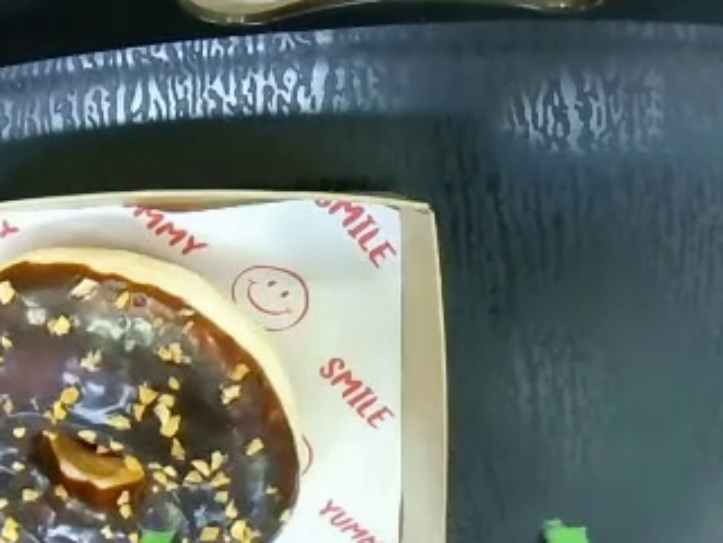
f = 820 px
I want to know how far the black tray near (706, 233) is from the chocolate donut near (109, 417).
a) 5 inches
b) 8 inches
a

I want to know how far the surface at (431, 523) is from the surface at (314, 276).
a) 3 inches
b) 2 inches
a

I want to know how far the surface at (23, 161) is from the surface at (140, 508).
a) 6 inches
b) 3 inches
b

